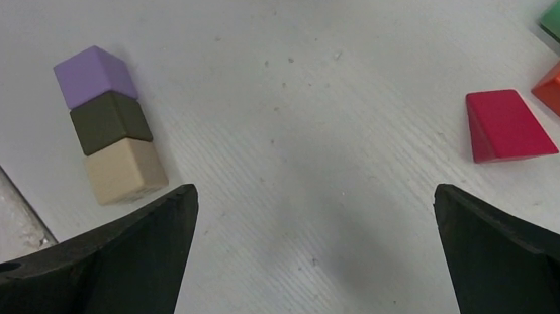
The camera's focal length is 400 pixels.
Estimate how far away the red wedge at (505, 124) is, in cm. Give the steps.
Actual size: about 3.5 cm
Endpoints: (469, 129), (537, 120)
Apparent size = sqrt((537 - 469)^2 + (129 - 120)^2) = 69 px
Distance = focal length * actual size / apparent size = 400 * 3.5 / 69 = 20.3 cm
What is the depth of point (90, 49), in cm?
23.1
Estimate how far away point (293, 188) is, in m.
0.237
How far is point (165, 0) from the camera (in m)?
0.263
